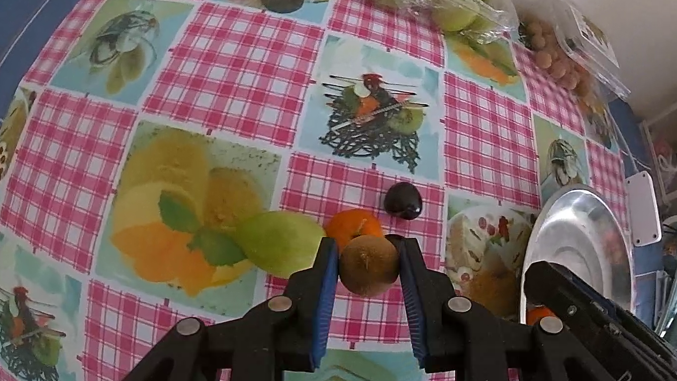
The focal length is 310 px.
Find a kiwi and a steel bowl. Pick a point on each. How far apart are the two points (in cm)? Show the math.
Kiwi: at (369, 258), depth ≈ 10.9 cm
Steel bowl: at (577, 231), depth ≈ 27.6 cm
Offset in the image plane ≈ 23.8 cm
Depth offset = 27.6 - 10.9 = 16.7 cm
Total distance = √(offset in the image plane² + depth offset²) = √(23.8² + 16.7²) = 29.1 cm
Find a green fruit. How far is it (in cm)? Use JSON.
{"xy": [278, 240], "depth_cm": 15.2}
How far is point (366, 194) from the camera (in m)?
0.214
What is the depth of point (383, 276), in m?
0.107
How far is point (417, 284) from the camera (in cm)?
8.8
